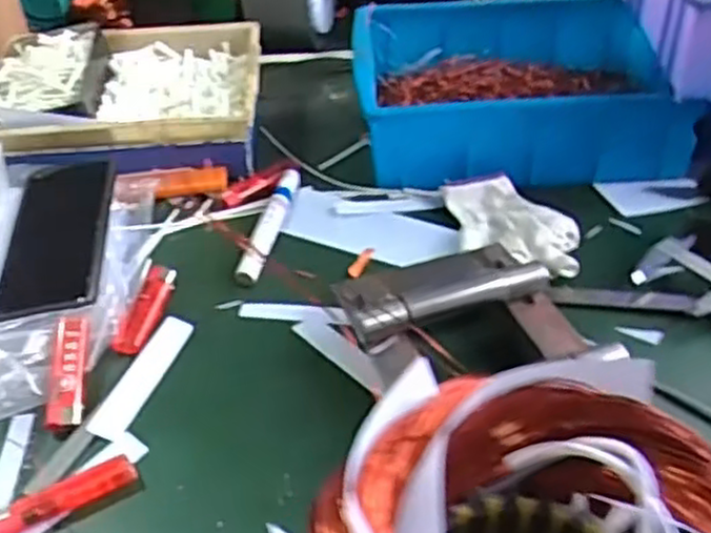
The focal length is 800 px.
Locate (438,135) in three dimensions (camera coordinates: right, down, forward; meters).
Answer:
(0.068, -0.108, 0.666)

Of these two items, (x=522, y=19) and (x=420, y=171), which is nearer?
(x=420, y=171)

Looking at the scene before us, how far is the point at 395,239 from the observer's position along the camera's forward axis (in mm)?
652

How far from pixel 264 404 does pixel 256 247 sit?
0.525 ft

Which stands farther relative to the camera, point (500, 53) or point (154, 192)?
point (500, 53)

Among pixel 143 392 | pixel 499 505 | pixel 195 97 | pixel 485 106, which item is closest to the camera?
pixel 499 505

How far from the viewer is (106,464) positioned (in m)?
0.484

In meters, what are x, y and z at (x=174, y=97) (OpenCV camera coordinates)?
(-0.170, -0.159, 0.763)

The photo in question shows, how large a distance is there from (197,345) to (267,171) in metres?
0.223

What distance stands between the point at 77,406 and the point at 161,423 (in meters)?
0.055

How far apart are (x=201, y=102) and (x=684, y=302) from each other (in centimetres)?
45.2

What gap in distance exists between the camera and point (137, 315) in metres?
0.586

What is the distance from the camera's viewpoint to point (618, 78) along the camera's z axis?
32.25 inches

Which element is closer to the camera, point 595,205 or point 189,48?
point 595,205

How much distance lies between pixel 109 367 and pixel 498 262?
28.4cm

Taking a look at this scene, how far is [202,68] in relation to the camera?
31.73 inches

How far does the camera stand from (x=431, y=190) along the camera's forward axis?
0.697 metres

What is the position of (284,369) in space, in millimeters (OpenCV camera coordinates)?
(-48, 70, 542)

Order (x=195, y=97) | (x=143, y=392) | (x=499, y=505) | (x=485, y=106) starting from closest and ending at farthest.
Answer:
(x=499, y=505) → (x=143, y=392) → (x=485, y=106) → (x=195, y=97)

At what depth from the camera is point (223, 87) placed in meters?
0.773

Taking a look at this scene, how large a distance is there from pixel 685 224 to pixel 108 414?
1.483ft

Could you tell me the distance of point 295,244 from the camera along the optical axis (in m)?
0.663

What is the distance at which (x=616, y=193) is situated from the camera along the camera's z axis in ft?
2.292
